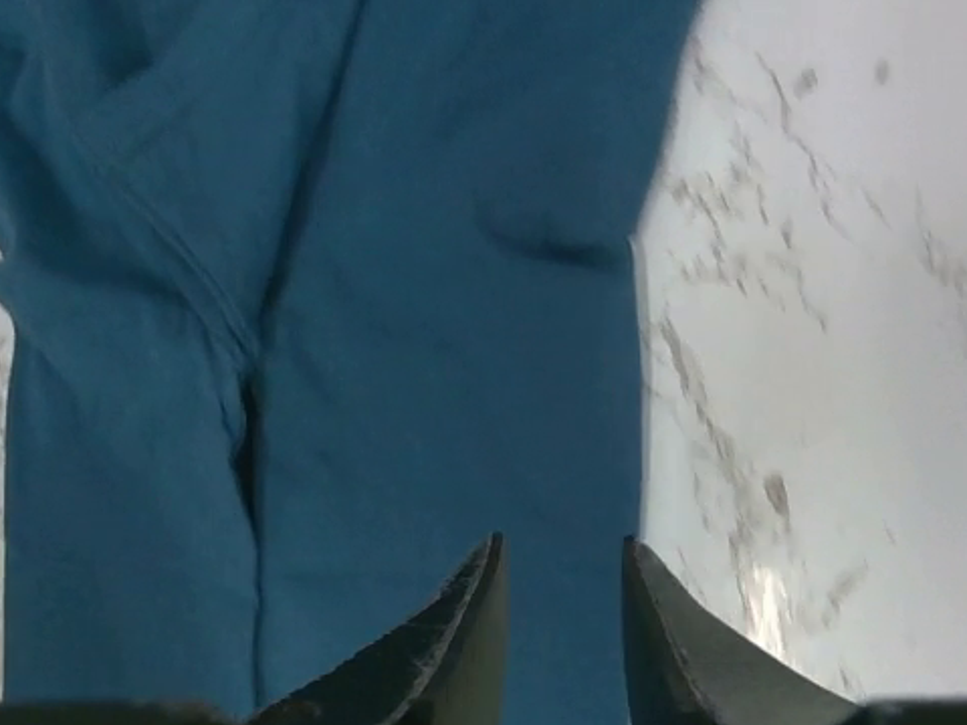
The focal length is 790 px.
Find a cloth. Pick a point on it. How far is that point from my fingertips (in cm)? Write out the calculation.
Where the fingertips would meet: pixel (561, 560), depth ≈ 14.9 cm
Cloth: pixel (307, 215), depth ≈ 27.4 cm
Forward = object depth − fingertip depth = 27.4 − 14.9 = 12.5 cm
Right of the fingertips ≈ -9.0 cm
Down from the fingertips ≈ -10.3 cm
Distance = √(forward² + right² + down²) = √(12.5² + (-9.0)² + (-10.3)²) = 18.5 cm
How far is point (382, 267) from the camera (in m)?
0.270
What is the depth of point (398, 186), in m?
0.270
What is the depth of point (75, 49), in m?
0.258
